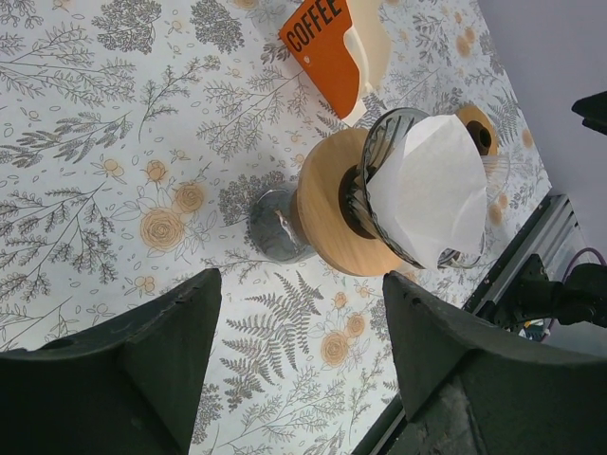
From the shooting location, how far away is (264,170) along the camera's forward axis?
412mm

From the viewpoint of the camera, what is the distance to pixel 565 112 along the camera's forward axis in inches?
28.50

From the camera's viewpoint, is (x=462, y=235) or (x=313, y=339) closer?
(x=462, y=235)

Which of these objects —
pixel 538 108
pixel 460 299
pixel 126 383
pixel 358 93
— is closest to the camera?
pixel 126 383

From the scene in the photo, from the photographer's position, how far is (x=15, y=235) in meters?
0.286

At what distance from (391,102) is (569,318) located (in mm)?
431

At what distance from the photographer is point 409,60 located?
570mm

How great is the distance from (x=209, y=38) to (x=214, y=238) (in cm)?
21.5

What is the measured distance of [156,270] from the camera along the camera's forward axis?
1.114 ft

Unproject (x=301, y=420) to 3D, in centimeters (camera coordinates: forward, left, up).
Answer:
(40.3, 0.4, -20.8)

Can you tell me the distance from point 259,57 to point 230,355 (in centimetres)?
33.1

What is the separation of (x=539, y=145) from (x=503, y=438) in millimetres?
890

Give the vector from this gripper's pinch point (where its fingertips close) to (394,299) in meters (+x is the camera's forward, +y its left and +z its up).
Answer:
(-0.018, -0.034, -0.005)

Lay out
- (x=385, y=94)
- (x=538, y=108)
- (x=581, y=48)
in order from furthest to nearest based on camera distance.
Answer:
(x=538, y=108) → (x=581, y=48) → (x=385, y=94)

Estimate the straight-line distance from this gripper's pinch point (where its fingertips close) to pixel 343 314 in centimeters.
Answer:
31.5

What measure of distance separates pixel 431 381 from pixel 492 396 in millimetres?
32

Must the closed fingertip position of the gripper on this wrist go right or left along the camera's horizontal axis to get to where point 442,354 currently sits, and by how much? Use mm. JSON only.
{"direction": "right", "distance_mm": 34}

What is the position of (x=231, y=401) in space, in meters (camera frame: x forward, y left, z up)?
(0.364, 0.072, -0.169)

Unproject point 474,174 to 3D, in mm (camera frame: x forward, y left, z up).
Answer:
(256, -118, 39)

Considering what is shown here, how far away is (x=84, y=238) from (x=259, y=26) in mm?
303

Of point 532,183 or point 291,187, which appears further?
point 532,183

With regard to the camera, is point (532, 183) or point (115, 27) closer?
point (115, 27)

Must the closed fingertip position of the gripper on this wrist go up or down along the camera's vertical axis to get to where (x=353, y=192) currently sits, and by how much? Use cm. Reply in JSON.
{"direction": "up", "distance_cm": 4.8}

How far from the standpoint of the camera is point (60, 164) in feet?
1.009

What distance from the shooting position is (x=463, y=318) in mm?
95

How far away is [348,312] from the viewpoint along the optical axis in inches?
17.86

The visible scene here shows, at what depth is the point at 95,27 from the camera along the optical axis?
33.3 cm
